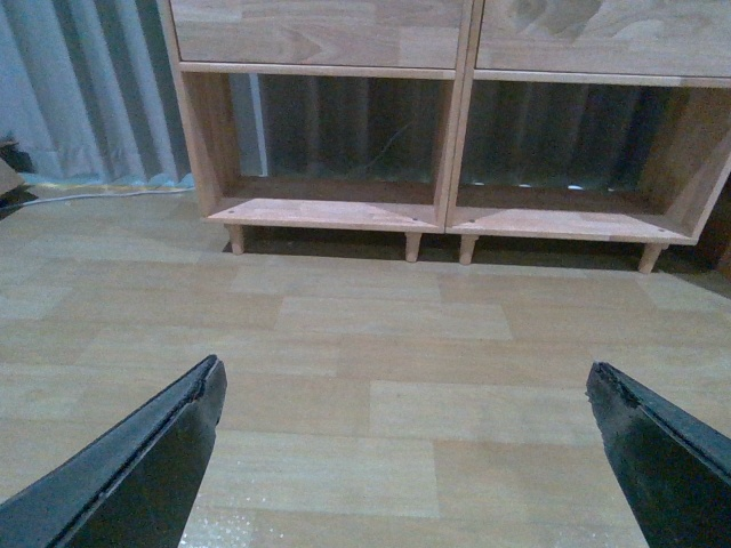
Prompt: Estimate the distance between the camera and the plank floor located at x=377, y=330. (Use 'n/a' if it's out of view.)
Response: 36.9in

